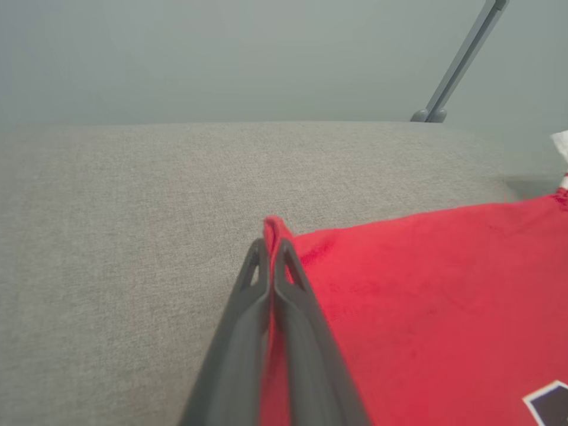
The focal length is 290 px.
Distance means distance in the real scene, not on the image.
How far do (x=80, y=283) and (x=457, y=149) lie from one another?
396 mm

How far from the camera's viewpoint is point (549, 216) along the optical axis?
10.62 inches

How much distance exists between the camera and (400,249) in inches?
8.25

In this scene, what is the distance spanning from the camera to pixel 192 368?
138mm

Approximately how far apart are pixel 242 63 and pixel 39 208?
0.403m

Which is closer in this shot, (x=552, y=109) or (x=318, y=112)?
(x=318, y=112)

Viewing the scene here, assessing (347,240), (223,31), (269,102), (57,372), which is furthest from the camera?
(269,102)

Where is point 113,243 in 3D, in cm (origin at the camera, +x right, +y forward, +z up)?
(-10.4, 17.4, -1.9)

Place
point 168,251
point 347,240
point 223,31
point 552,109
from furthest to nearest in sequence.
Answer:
point 552,109 → point 223,31 → point 347,240 → point 168,251

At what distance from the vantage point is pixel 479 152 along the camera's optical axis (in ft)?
1.194

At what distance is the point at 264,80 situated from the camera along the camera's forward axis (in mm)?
523

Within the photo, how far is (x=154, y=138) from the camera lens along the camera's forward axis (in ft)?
0.852

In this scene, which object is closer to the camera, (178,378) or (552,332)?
(178,378)

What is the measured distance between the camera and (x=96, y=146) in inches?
9.28

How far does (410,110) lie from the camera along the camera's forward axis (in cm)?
70.5

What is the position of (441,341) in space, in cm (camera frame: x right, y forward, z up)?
(9.2, 17.4, -7.6)

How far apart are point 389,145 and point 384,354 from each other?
0.774ft

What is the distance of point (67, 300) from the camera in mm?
147

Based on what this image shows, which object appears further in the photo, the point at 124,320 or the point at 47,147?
the point at 47,147

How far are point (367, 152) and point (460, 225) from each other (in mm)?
115

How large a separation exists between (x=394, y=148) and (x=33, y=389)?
1.126 ft

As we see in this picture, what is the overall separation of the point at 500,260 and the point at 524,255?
0.091 feet

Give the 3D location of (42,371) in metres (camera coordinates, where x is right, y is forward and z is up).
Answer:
(-0.108, 0.124, -0.071)
